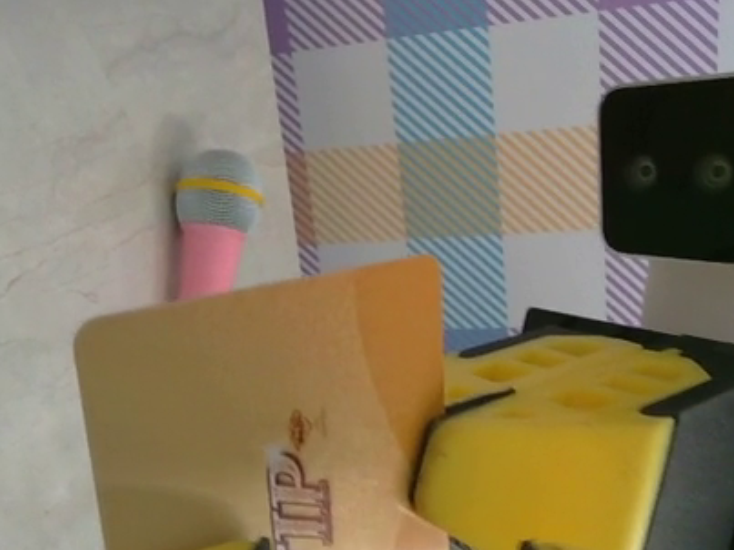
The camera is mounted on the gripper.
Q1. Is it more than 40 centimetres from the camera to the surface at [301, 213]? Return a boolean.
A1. true

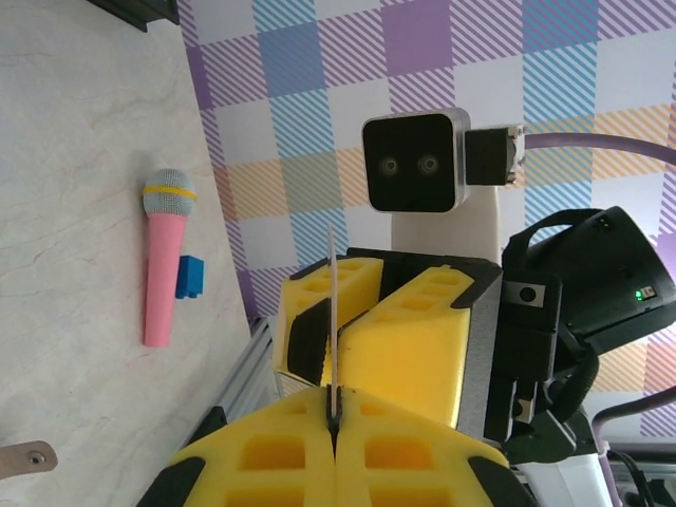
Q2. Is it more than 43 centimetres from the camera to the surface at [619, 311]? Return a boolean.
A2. false

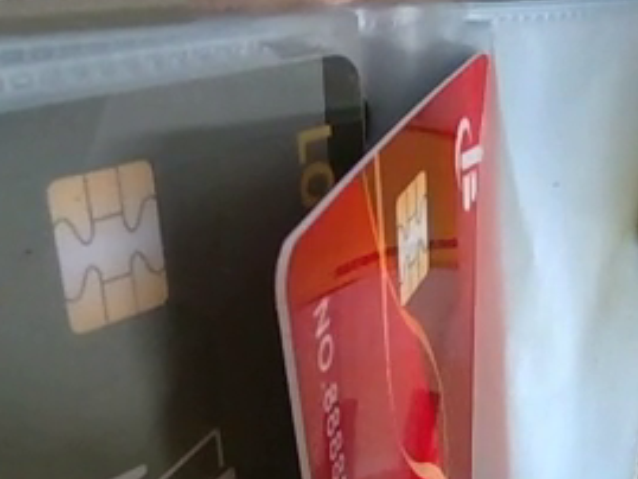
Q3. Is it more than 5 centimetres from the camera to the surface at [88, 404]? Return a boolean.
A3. true

